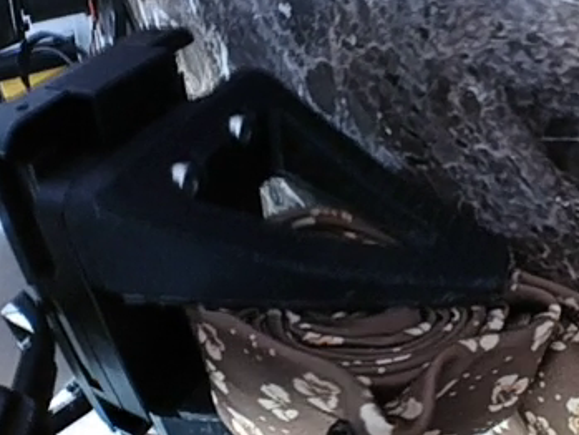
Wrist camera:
In terms of distance to the camera, which is greater: the spot at pixel 551,372 or the spot at pixel 413,130? Answer in a sentence. Answer: Of the spot at pixel 551,372 and the spot at pixel 413,130, the one sitting further away is the spot at pixel 413,130.
what depth is the spot at pixel 130,425 at
Report lengths in millimetres. Answer in a sentence. Answer: The spot at pixel 130,425 appears at a camera distance of 153 millimetres.
Which one is closer up, the spot at pixel 146,131 or the spot at pixel 523,359? Answer in a sentence. Answer: Between the spot at pixel 523,359 and the spot at pixel 146,131, the nearer to the camera turns out to be the spot at pixel 523,359.
Measure how far the spot at pixel 523,359 and the spot at pixel 413,130 are from each other. Report lengths in millimetres. Answer in a sentence. Answer: The estimated distance from the spot at pixel 413,130 to the spot at pixel 523,359 is 58 millimetres.
Kindly provide the distance between the spot at pixel 146,131 and the spot at pixel 130,425. Report lengths in millimetres. Answer in a sentence. Answer: The vector from the spot at pixel 146,131 to the spot at pixel 130,425 has a length of 85 millimetres.
How far is the spot at pixel 422,198 from where the picture was taken? Report lengths in millimetres. Answer in a sentence. Answer: The distance from the camera to the spot at pixel 422,198 comes out to 112 millimetres.
